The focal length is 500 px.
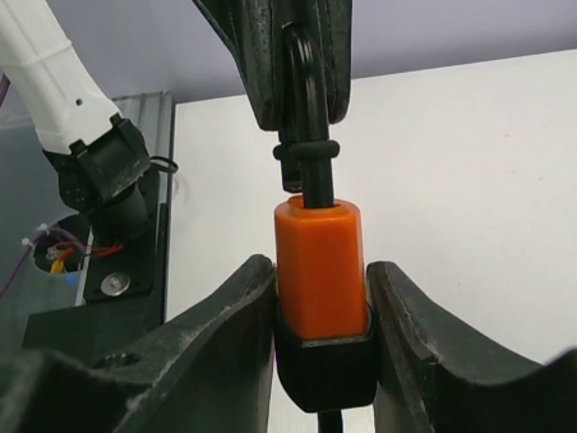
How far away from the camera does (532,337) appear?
0.459 meters

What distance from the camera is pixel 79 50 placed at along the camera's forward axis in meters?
0.758

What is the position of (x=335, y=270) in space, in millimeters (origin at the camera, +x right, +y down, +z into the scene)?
(10, 11, 106)

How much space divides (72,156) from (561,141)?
59.6 cm

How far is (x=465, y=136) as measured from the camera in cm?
67.3

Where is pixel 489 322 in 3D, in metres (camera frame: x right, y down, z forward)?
(0.197, 0.104, 0.476)

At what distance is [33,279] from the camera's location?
1.889ft

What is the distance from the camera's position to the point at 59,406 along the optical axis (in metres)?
0.036

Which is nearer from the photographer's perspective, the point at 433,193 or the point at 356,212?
the point at 356,212

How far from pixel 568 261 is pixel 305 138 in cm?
50.5

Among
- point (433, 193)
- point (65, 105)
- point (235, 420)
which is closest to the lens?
point (235, 420)

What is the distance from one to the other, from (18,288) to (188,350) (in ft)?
1.856

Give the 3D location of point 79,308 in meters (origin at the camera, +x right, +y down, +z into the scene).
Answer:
(-0.214, 0.094, 0.537)

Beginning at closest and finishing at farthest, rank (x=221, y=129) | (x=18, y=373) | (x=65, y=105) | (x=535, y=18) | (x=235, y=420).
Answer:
(x=18, y=373)
(x=235, y=420)
(x=65, y=105)
(x=221, y=129)
(x=535, y=18)

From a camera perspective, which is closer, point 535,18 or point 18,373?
point 18,373

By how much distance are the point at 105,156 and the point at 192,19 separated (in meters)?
0.337

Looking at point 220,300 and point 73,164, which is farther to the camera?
point 73,164

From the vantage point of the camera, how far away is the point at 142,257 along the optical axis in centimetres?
56.7

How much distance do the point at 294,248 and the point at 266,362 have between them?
0.028 m

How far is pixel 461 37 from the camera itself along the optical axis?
2.639 ft

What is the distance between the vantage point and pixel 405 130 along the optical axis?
2.281 feet

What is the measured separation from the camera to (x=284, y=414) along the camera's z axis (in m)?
0.440

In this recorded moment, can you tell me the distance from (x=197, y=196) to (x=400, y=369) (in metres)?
0.579
